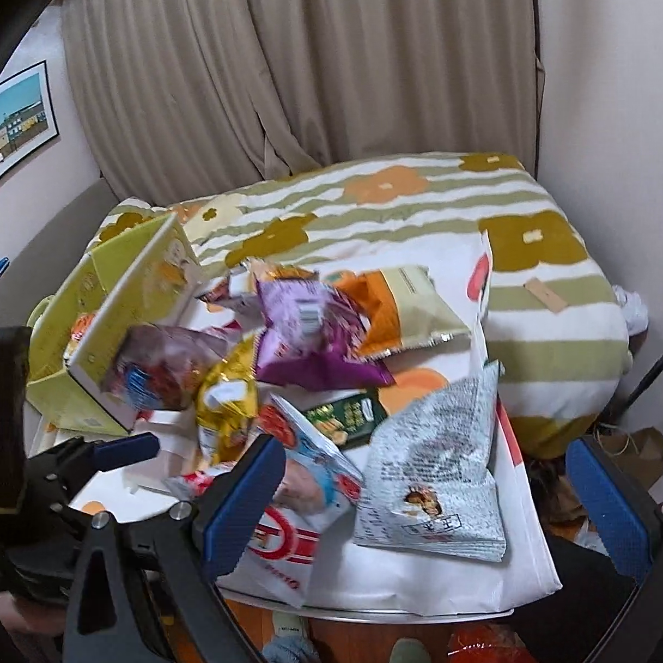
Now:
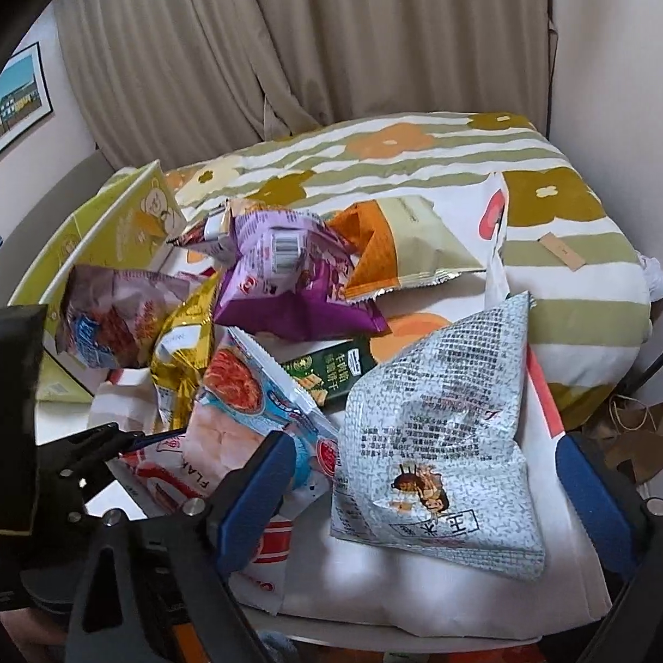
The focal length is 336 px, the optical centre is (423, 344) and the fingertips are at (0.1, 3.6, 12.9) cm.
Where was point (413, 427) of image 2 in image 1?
[417, 461]
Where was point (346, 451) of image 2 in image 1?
[370, 478]
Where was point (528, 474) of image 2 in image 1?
[497, 491]
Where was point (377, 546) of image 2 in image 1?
[390, 547]
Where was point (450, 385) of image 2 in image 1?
[442, 432]
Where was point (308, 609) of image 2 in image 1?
[329, 601]
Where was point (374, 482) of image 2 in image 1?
[391, 497]
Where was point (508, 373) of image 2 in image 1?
[482, 423]
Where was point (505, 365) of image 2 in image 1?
[480, 417]
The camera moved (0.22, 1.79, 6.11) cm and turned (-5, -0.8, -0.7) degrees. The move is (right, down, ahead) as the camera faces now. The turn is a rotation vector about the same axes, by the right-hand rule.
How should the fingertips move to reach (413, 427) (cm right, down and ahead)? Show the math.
Match in image 1: (417, 461)
Lens distortion: small
Corrected for the turn = (417, 461) rotated by (5, 0.8, 0.7) degrees = (421, 429)
Shift in x = 421 − 413 = 8 px, too small to triangulate
Depth by eye ≈ 12.0 cm
Right of the camera = (x − centre x) × depth ÷ focal length = (413 − 423) × 12.0 ÷ 336 = -0.4 cm
Down from the camera = (y − centre y) × depth ÷ focal length = (427 − 344) × 12.0 ÷ 336 = 3.0 cm
From the fingertips = (right, down, depth) − fingertips = (-0.4, 3.0, 12.0) − (0.1, 3.6, 12.9) = (-0.5, -0.6, -0.9) cm
Is that point where the fingertips would close? yes
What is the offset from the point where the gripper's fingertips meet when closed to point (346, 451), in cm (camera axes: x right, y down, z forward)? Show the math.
Match in image 1: (370, 478)
Lens distortion: small
Corrected for the turn = (370, 478) rotated by (5, 0.8, 0.7) degrees = (375, 444)
Shift in x = 375 − 346 = 29 px
Pixels from centre = 375 − 423 = -48 px
Depth = (focal length × move right − pixels from centre × move ahead) ÷ shift = (336 × 0.22 − (-48) × 6.11) ÷ 29 = (73.92 − (-293.28)) ÷ 29 = 367.2 ÷ 29 = 12.7 cm
Right of the camera ≈ -3.1 cm
Down from the camera ≈ 4.3 cm
From the fingertips = (right, down, depth) − fingertips = (-3.1, 4.3, 12.7) − (0.1, 3.6, 12.9) = (-3.2, 0.7, -0.2) cm
Is that point where the fingertips would close? maybe
